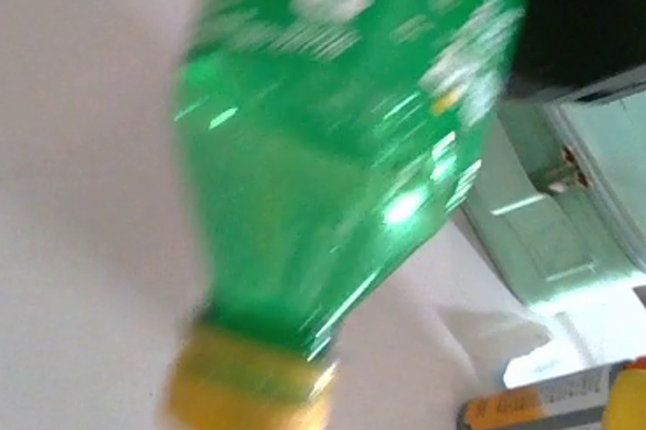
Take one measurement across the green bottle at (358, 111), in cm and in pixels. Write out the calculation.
Real size ≈ 5.4 cm
Edge pixels: (188, 56), (480, 151)
Apparent size = √((480 - 188)² + (151 - 56)²) = 307 px
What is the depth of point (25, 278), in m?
0.243
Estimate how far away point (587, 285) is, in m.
0.421
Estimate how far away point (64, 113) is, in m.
0.286
